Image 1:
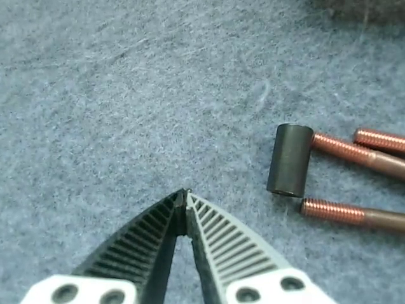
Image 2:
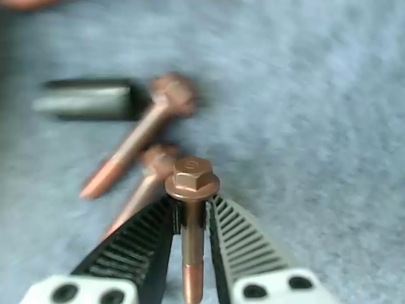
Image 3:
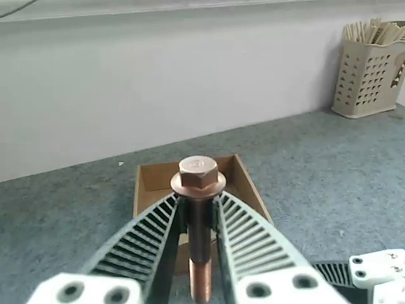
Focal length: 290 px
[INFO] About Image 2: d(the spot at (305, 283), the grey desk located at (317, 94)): 7 cm
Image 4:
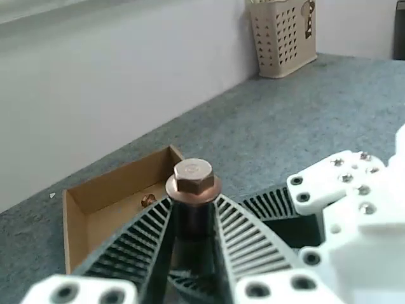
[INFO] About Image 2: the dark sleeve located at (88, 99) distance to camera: 12 cm
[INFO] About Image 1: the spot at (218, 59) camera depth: 17 cm
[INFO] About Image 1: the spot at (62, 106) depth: 18 cm
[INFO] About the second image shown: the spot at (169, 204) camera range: 11 cm
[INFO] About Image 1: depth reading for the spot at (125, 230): 10 cm
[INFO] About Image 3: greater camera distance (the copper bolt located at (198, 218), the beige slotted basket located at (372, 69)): the beige slotted basket
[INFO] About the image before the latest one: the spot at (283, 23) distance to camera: 52 cm
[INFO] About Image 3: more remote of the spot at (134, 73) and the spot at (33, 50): the spot at (134, 73)
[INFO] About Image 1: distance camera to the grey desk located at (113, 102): 18 cm
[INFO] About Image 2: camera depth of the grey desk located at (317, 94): 12 cm
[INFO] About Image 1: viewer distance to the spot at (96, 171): 17 cm
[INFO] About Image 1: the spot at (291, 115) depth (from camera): 15 cm
